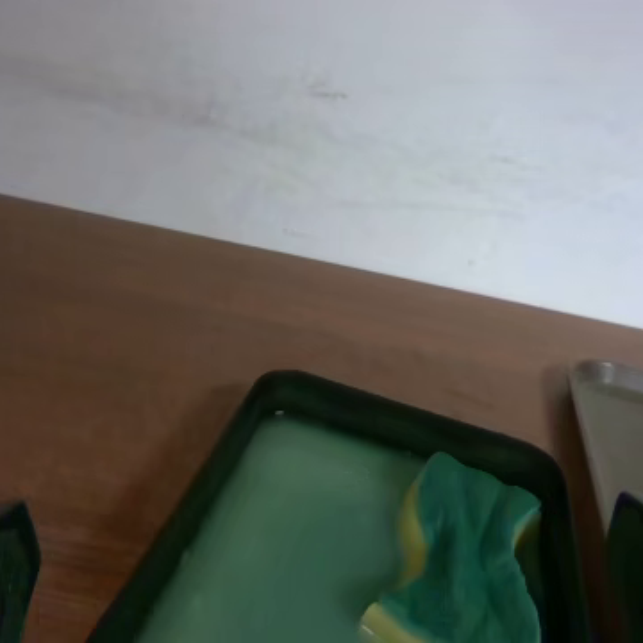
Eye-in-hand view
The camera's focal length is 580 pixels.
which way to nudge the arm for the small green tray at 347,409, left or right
Right.
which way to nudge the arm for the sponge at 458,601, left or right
Right.
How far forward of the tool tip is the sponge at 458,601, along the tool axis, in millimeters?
108 mm.
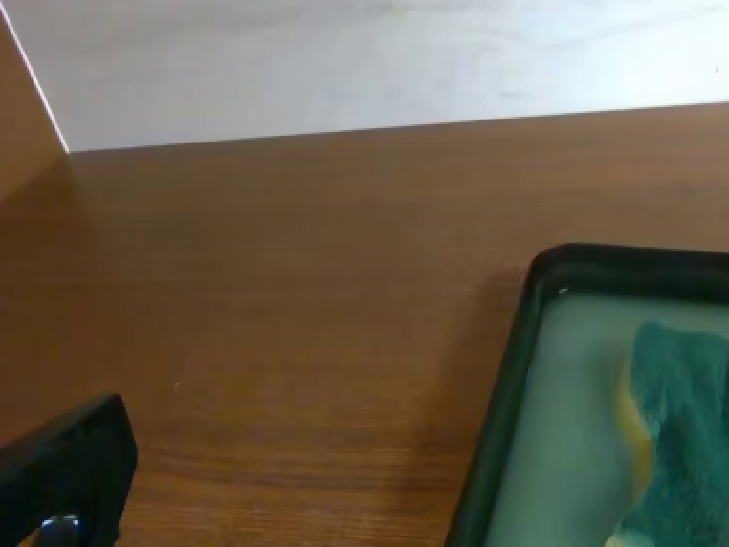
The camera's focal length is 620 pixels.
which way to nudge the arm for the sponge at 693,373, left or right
Right.
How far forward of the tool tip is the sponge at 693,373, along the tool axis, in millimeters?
142 mm.
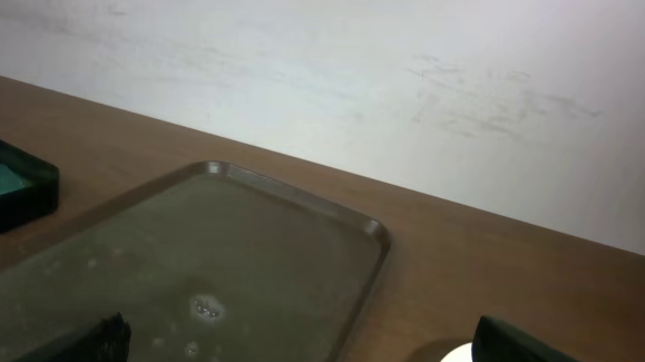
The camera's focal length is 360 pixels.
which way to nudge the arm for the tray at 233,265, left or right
Left.
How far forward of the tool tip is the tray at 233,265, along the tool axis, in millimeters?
233 mm.
